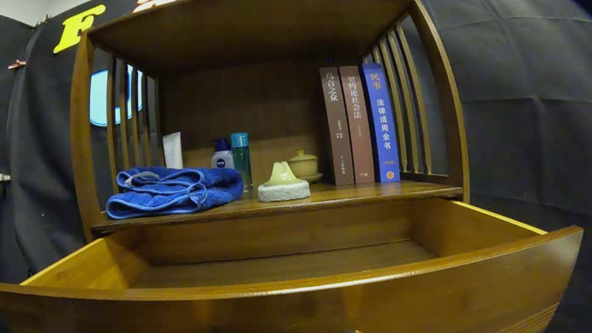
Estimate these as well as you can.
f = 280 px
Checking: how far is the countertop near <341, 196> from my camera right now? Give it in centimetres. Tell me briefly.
Maybe 36.3 centimetres.
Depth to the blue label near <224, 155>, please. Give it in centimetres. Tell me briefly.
That's 61.6 centimetres.
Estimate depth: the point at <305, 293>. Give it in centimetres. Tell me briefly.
I'd say 13.2 centimetres.
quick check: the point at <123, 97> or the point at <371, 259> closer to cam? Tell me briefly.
That's the point at <371, 259>.
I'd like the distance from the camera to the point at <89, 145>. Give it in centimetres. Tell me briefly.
Roughly 33.2 centimetres.
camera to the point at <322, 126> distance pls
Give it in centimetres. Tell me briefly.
Roughly 63.0 centimetres from the viewpoint.
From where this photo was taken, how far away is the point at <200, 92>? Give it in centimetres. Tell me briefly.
It's about 67.5 centimetres away.
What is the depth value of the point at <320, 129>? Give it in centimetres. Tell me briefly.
Around 68.9 centimetres.
